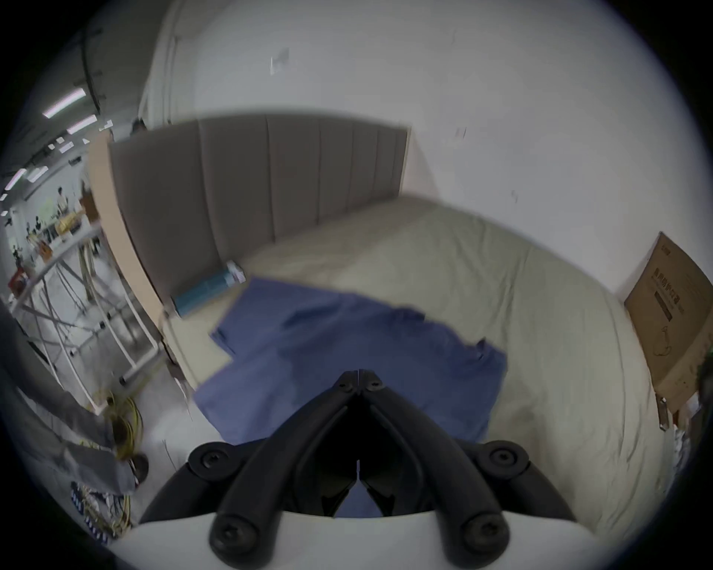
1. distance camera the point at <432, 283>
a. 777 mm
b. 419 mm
b
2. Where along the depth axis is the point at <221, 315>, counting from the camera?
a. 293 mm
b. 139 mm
a
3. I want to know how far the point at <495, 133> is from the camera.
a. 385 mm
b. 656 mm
b
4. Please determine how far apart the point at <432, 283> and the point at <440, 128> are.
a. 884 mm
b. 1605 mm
a
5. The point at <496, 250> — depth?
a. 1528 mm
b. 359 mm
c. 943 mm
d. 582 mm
d
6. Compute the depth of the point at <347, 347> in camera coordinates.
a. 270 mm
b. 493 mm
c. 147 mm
a
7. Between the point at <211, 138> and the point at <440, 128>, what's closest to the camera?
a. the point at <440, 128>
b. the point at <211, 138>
b
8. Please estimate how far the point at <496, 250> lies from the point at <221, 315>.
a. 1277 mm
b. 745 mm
b
